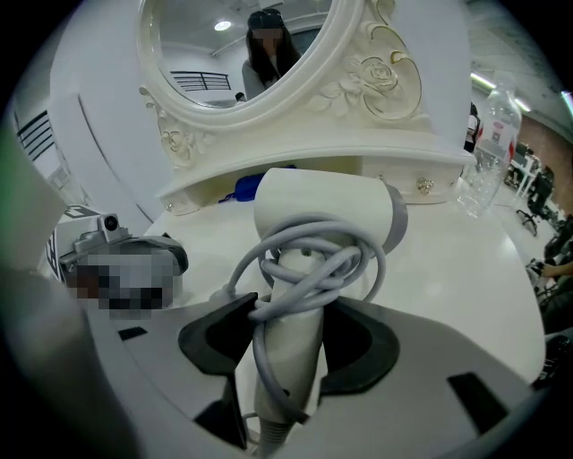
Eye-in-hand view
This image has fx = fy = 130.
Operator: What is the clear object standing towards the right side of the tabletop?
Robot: A plastic bottle
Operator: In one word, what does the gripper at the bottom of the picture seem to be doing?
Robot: Grasping
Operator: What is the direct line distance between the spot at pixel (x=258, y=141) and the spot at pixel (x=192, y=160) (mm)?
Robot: 223
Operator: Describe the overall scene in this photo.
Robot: A gripper's jaws are around a white hair dryer with a grey cord wrapped around it, in front of a white dressing table. The table has an ornate mirror reflecting a person with long dark hair, and a clear plastic bottle stands on its right side. Chairs and ceiling lights are visible in the room behind.
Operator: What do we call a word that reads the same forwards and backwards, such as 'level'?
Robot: A word that reads the same in both directions is called a palindrome.
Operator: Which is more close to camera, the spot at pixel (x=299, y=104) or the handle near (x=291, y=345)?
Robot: handle near (x=291, y=345)
